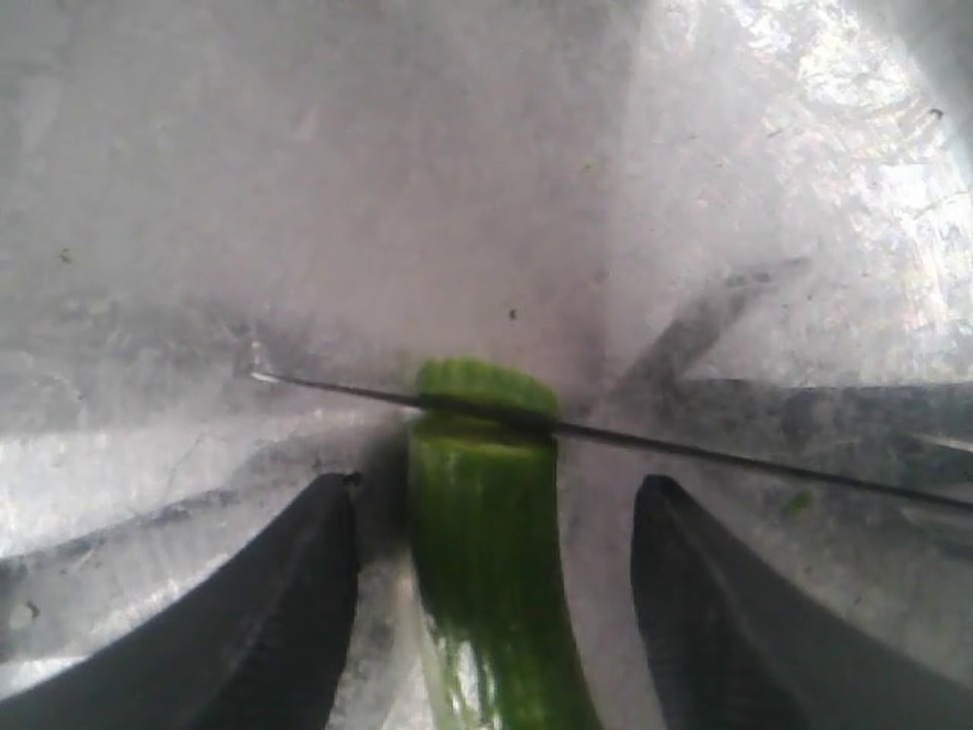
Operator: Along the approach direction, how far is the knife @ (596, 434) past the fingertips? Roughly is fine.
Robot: 1 inch
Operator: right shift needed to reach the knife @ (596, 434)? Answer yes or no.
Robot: yes
